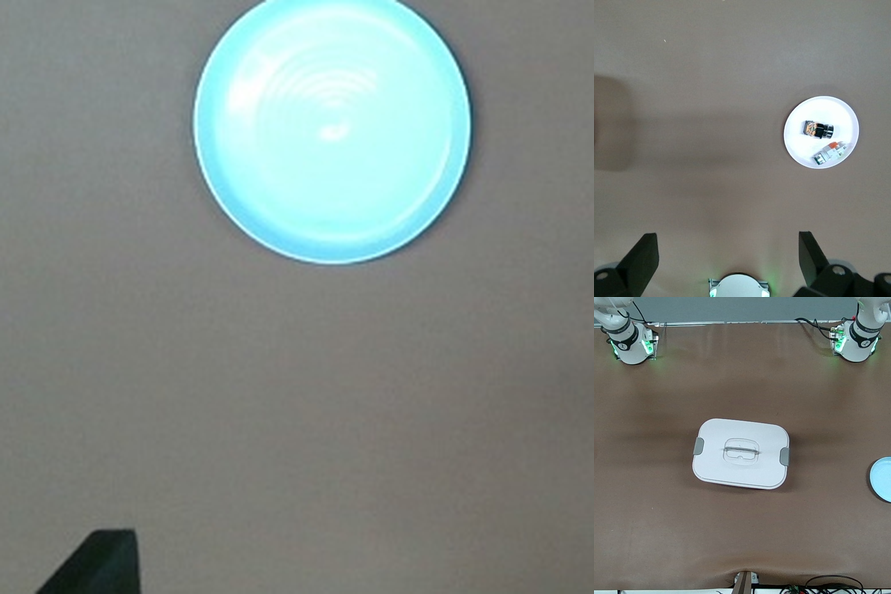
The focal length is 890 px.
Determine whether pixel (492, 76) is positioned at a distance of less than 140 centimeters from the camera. Yep.
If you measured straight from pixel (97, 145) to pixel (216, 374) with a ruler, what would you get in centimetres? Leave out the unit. 18.1
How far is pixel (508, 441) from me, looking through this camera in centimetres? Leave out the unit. 62.5
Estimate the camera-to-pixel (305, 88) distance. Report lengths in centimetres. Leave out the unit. 60.5
